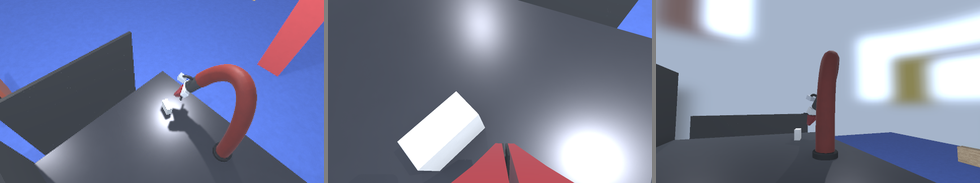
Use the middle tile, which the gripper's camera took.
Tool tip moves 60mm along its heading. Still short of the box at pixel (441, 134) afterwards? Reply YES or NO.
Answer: NO.
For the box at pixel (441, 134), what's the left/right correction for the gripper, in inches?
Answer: For the box at pixel (441, 134): 1.9in left.
